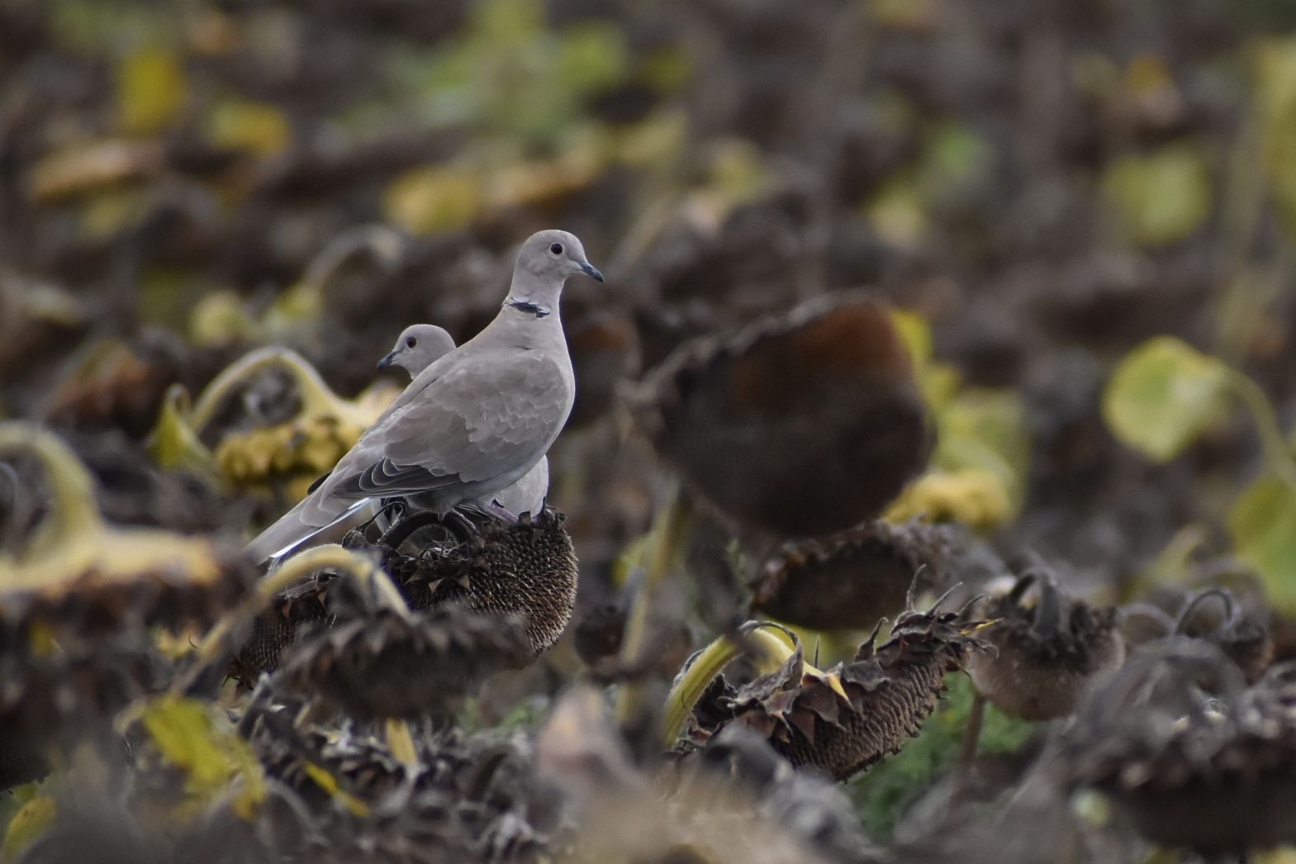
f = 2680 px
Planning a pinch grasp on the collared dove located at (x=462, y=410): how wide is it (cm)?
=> I'd put it at 9.0 cm.
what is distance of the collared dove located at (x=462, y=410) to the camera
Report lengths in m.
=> 1.683 m, roughly.
